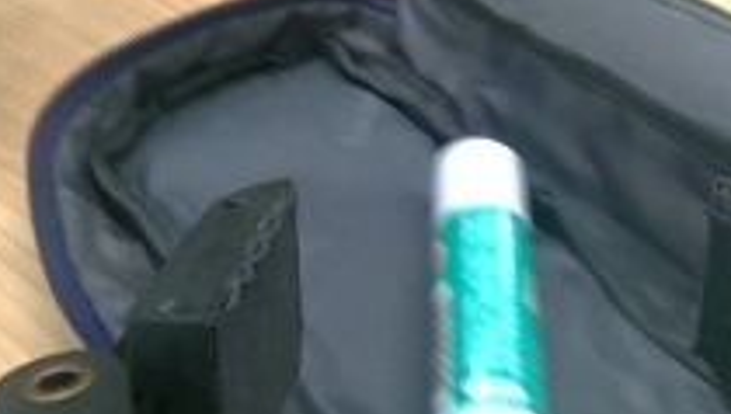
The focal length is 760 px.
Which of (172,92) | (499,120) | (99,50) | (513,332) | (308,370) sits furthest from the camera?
(99,50)

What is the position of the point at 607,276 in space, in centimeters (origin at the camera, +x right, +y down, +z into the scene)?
(6.6, 1.9, 20.0)

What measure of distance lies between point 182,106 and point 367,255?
0.09 m

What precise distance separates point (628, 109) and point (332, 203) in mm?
91

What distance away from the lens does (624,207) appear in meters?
0.20

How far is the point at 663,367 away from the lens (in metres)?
0.18

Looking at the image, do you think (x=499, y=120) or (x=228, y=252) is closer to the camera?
(x=228, y=252)

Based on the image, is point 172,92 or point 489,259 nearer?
point 489,259

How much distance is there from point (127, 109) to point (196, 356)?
0.20 m

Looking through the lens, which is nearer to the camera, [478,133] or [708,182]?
[708,182]

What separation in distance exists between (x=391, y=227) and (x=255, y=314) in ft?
0.47

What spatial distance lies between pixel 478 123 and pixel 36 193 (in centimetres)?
13.0

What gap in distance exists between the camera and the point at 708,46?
0.823ft

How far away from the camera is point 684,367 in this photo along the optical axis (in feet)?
0.59

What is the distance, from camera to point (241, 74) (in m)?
0.28

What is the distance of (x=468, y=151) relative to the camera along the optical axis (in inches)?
8.19

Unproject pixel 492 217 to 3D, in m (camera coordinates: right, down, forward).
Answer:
(0.033, 0.003, 0.190)

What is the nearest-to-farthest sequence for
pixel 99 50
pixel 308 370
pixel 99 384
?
pixel 99 384
pixel 308 370
pixel 99 50

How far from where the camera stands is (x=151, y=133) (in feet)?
0.85

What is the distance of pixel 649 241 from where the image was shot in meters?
0.20

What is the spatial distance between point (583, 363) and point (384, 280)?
5.8 cm

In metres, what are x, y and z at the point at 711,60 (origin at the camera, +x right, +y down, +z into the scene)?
(0.117, -0.049, 0.244)

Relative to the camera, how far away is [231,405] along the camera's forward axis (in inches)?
2.93
